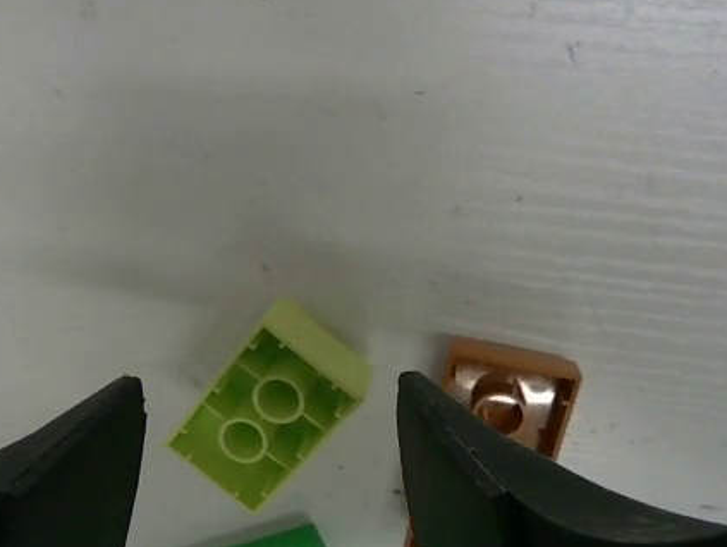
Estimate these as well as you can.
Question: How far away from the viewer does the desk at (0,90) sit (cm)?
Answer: ~17.6 cm

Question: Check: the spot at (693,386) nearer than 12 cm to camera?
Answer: no

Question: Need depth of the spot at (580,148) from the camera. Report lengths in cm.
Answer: ~16.3 cm

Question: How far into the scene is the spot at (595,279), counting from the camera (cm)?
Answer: ~17.1 cm

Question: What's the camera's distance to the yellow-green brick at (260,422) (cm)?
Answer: ~17.1 cm

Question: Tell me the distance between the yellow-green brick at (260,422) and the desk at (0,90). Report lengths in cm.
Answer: ~11.4 cm

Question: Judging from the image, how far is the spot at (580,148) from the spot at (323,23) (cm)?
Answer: ~6.6 cm

